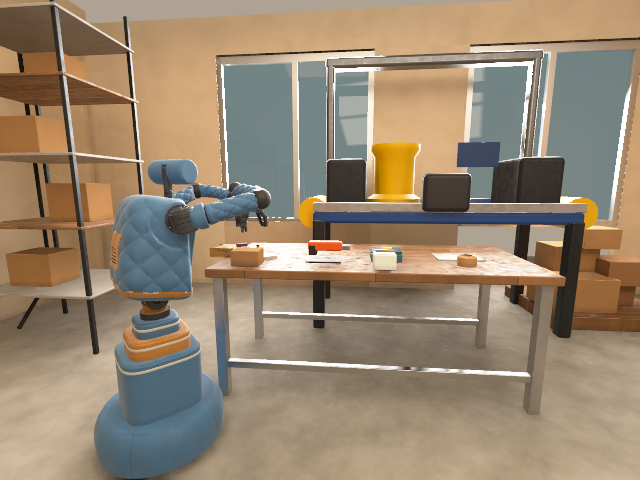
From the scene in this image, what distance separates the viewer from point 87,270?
2.317 m

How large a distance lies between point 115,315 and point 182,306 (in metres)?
0.595

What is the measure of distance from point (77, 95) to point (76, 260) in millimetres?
1336

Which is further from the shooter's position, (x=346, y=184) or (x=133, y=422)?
(x=346, y=184)

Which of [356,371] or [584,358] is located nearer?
[356,371]

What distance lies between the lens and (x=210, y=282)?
4.197 meters

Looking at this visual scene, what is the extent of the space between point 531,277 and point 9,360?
3411 millimetres

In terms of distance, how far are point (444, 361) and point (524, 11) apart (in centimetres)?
360.0

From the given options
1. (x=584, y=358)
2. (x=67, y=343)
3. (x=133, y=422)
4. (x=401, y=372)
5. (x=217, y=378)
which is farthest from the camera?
(x=67, y=343)

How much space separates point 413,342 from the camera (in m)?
2.590

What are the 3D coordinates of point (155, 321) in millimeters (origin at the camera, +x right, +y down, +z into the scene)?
(-744, 369, 1481)

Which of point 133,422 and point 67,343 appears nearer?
point 133,422

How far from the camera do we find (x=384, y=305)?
11.129ft

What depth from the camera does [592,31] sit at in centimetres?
334.4

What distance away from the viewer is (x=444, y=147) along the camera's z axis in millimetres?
3661

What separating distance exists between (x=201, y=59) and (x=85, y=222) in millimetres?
2338

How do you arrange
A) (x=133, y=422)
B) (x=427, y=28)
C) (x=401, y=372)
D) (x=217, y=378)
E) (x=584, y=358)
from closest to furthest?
(x=133, y=422)
(x=401, y=372)
(x=217, y=378)
(x=584, y=358)
(x=427, y=28)

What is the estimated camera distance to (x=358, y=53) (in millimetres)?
3594

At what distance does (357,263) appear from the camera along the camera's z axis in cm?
189.9

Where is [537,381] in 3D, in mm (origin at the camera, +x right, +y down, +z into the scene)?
(1153, 750, 1735)

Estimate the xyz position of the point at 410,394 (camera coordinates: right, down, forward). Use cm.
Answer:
(53.8, 91.8, 194.5)

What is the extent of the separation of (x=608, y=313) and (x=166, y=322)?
3.502m

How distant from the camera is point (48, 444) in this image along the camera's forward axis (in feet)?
5.168
